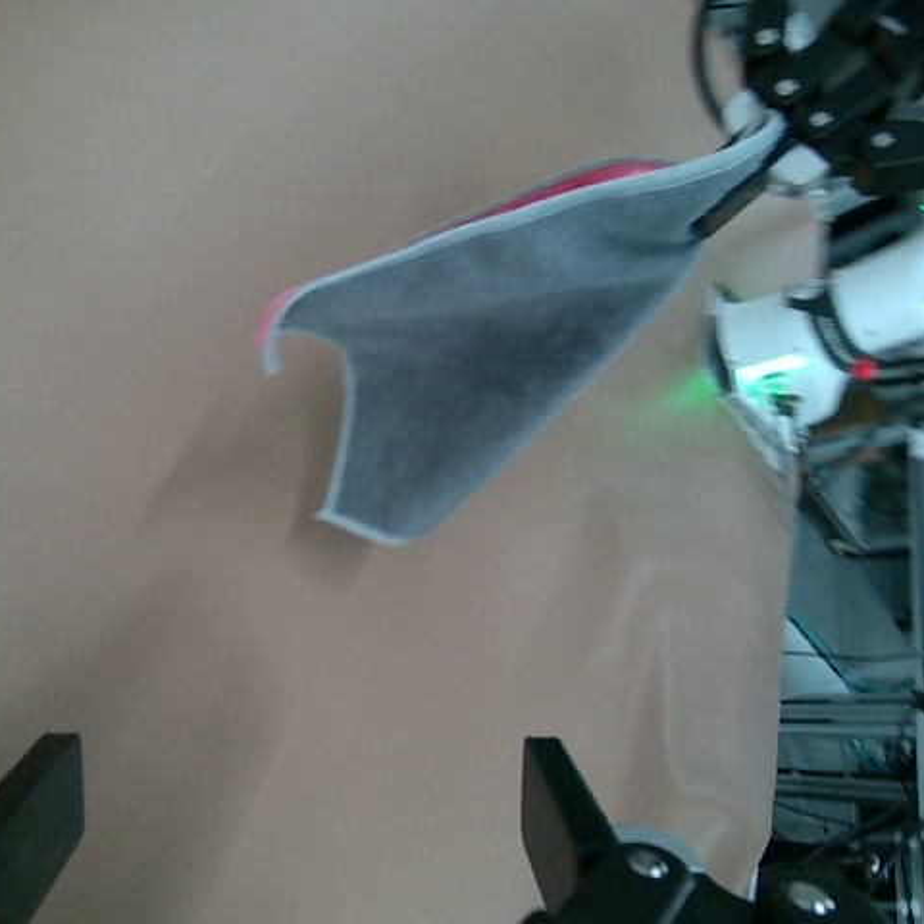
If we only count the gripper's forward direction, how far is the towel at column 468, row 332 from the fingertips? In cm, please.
about 28 centimeters
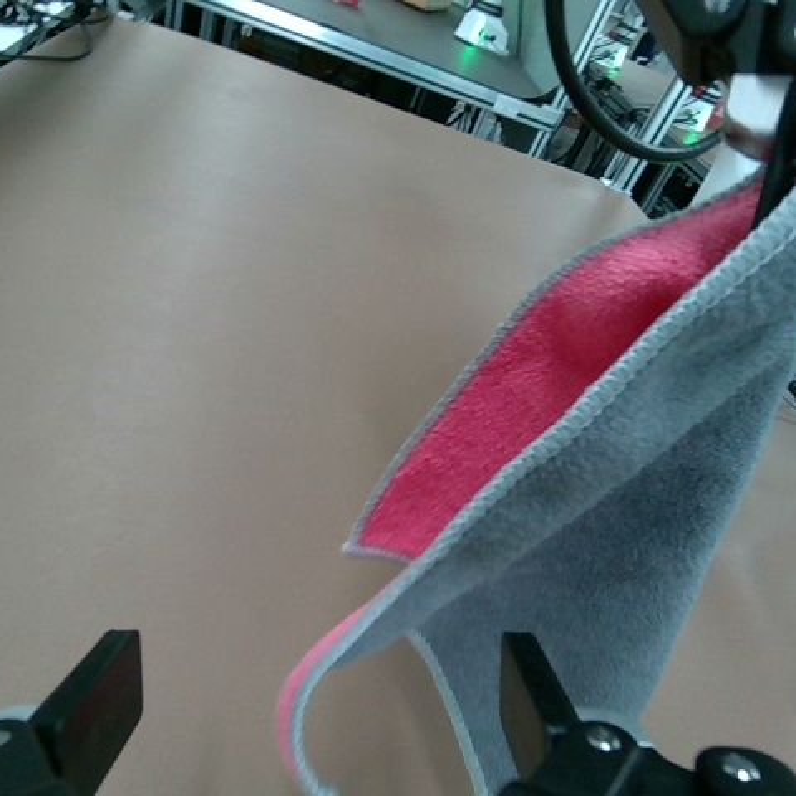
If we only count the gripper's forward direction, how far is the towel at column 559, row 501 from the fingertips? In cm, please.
about 4 centimeters
